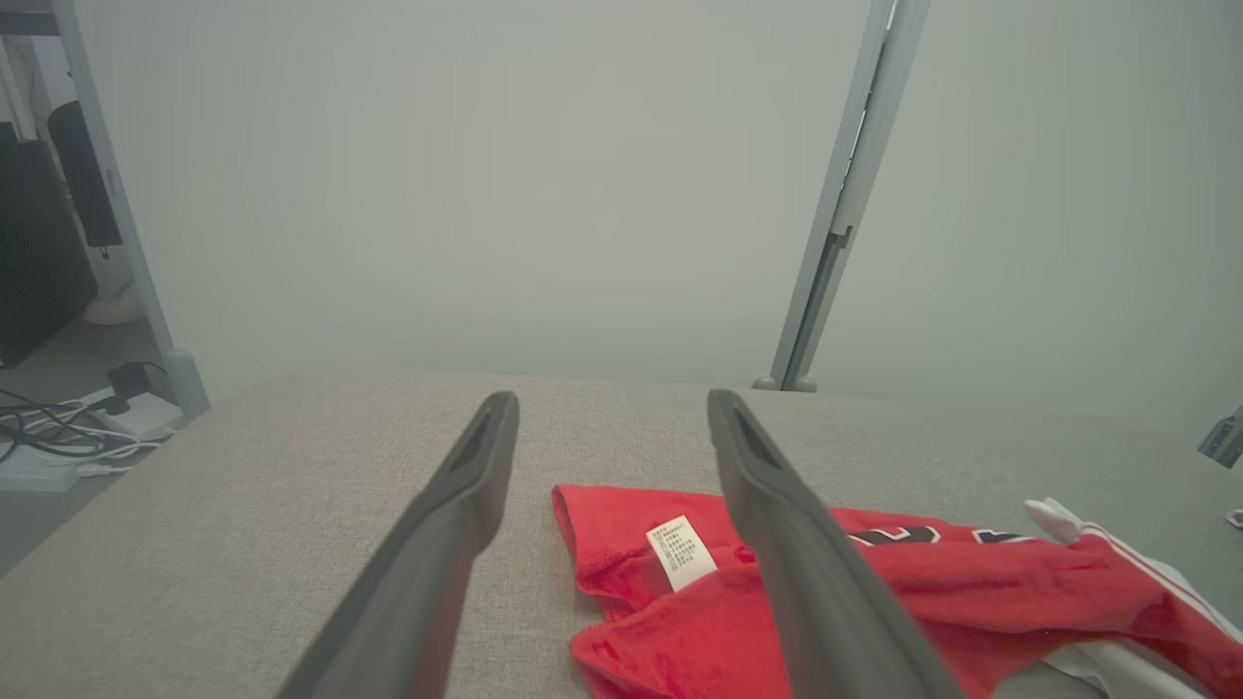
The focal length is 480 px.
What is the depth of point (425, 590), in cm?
6.3
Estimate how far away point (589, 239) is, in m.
0.70
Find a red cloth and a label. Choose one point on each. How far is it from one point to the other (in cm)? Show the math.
Red cloth: at (1016, 598), depth ≈ 22.3 cm
Label: at (675, 542), depth ≈ 24.4 cm
Gap in the image plane ≈ 16.6 cm
Depth gap = 24.4 − 22.3 = 2.1 cm
Straight-line distance = √(gap in the image plane² + depth gap²) = √(16.6² + 2.1²) = 16.7 cm
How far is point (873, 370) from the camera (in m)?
0.84
